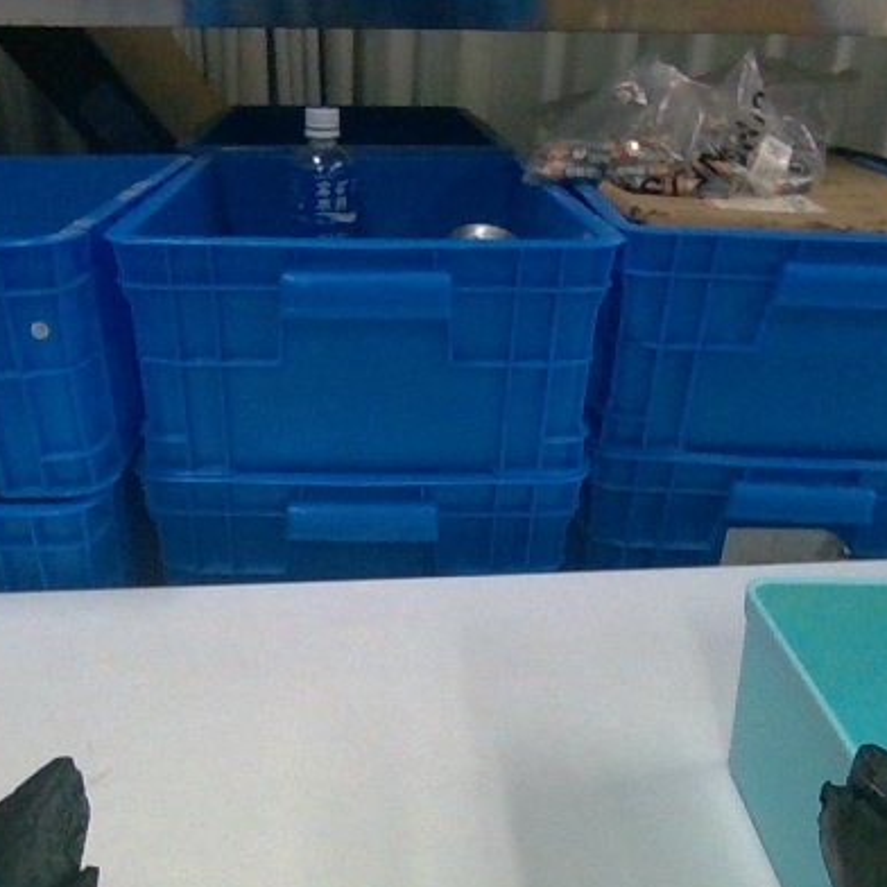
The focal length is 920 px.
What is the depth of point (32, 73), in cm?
122.6
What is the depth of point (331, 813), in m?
0.425
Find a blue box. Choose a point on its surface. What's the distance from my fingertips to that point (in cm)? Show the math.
Where the fingertips would meet: pixel (466, 771), depth ≈ 10.0 cm
Blue box: pixel (394, 349), depth ≈ 57.8 cm
Ahead = object depth − fingertip depth = 57.8 − 10.0 = 47.8 cm
Right of the fingertips ≈ -0.3 cm
Down from the fingertips ≈ -15.8 cm
Straight-line distance = √(ahead² + right² + down²) = √(47.8² + (-0.3)² + (-15.8)²) = 50.3 cm
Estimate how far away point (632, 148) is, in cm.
76.4
